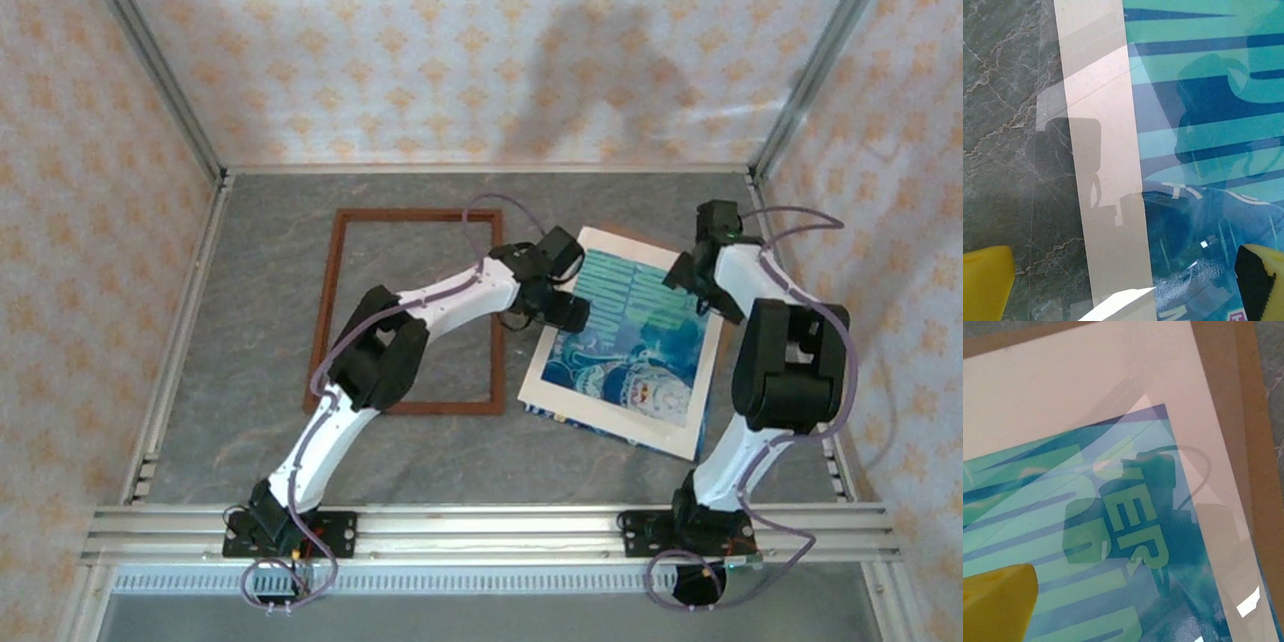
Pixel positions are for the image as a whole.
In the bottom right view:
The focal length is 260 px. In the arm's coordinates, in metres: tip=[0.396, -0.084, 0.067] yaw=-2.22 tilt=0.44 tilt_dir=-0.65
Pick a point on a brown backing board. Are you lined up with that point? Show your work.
Brown backing board: pixel (1255, 421)
Going straight down, the gripper lands at: (1163, 542)
Offset right in the picture ≈ 0.050 m
Offset up in the picture ≈ 0.066 m
Picture right, in the arm's axes = (cos(yaw), sin(yaw)) = (cos(-2.22), sin(-2.22)) = (-0.605, -0.797)
Picture up, in the arm's axes = (-sin(yaw), cos(yaw)) = (0.797, -0.605)
Move = offset right × picture right + offset up × picture up = 0.050 × (-0.605, -0.797) + 0.066 × (0.797, -0.605) = (0.022, -0.080) m
Goal = tip + move = (0.396, -0.084) + (0.022, -0.080) = (0.418, -0.164) m
Distance to move = √(0.022² + (-0.080)²) = 0.083 m
Lined up (within 0.02 m)? 0.083 ≥ 0.02, so no
